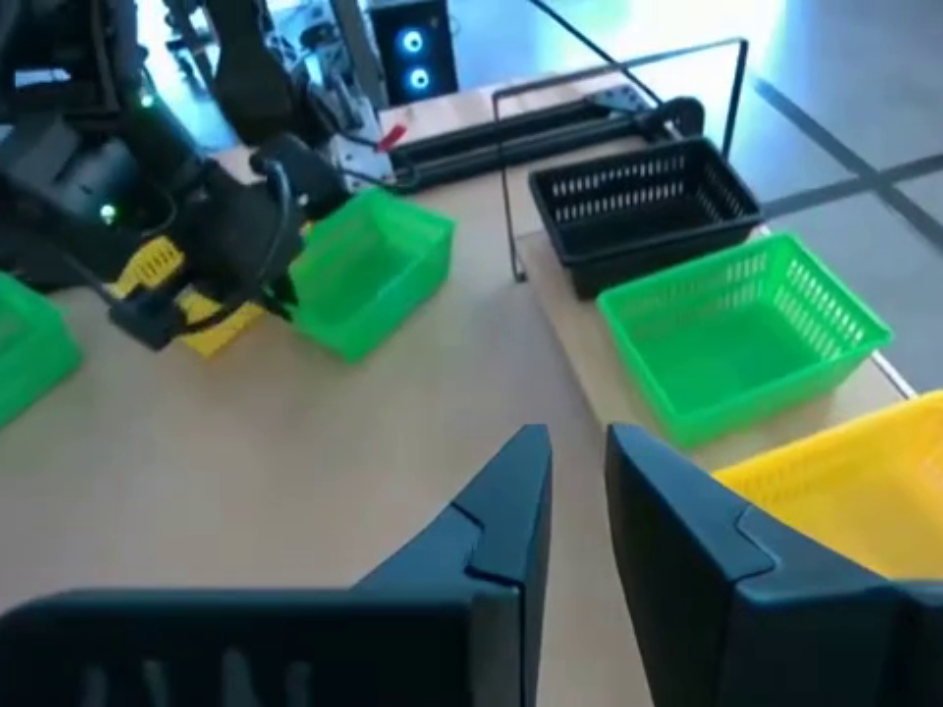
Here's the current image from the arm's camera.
Prompt: To get rid of the part of the yellow basket at pixel x=902, y=488 with a single half-width crop, which side should I cut away, left or right?
Response: right

Prompt: Where would the yellow basket at pixel x=902, y=488 land, bottom or top, once the image is given a quarter-turn counterclockwise?
Response: top

